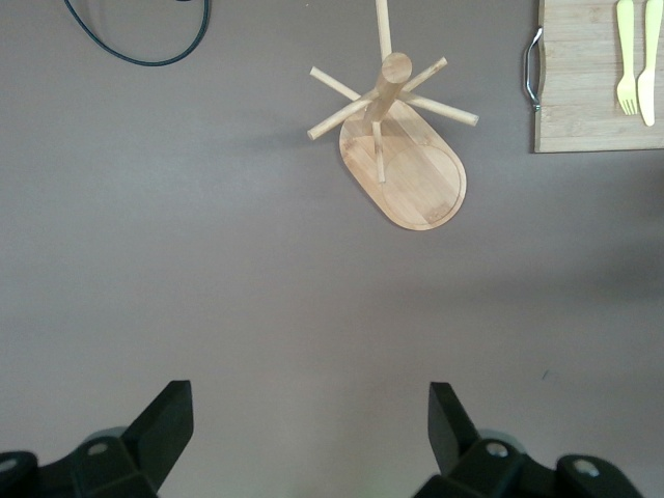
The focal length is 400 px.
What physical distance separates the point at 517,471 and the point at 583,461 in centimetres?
1.7

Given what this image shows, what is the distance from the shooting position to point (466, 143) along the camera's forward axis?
0.609 meters

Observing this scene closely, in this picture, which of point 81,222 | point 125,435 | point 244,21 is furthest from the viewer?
point 81,222

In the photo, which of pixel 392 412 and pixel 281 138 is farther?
pixel 392 412

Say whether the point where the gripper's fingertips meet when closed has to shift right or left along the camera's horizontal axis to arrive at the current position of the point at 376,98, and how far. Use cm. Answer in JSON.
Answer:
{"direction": "right", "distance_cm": 4.8}

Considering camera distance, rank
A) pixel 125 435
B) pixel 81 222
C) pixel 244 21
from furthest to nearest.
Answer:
1. pixel 81 222
2. pixel 244 21
3. pixel 125 435

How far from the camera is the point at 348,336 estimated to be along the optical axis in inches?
25.66

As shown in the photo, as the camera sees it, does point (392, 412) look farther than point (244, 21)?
Yes

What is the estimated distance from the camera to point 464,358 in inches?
25.82

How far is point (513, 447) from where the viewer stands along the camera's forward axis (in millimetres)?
110

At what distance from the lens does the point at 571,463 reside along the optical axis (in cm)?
9.9

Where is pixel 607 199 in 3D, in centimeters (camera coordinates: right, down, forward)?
(42.3, -8.3, 61.9)

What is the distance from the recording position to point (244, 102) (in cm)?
60.3

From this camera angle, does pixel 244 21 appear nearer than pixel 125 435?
No

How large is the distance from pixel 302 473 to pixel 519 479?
680 mm

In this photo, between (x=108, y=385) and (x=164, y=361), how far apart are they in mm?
106

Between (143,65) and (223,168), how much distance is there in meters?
0.190

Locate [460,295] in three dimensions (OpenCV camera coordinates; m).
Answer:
(0.199, 0.067, 0.641)

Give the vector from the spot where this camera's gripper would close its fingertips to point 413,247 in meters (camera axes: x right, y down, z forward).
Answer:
(0.133, -0.072, 0.467)

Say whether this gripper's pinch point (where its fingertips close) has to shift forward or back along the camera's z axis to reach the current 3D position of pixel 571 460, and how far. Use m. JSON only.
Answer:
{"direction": "back", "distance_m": 0.064}

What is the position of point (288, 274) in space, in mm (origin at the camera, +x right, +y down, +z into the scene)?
(-73, 33, 639)

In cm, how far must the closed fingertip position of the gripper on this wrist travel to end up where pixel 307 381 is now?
52.2

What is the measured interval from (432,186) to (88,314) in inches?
23.04

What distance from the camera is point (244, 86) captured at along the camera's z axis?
600mm

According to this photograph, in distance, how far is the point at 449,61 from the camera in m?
0.593

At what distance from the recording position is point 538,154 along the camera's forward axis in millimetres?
610

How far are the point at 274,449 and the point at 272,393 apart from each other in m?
0.102
